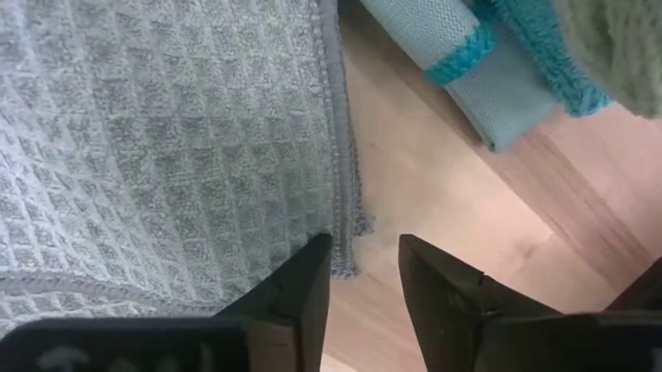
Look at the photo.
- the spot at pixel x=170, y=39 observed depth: 8.1 centimeters
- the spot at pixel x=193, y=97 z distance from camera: 8.5 centimeters
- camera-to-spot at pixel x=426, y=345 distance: 8.4 centimeters
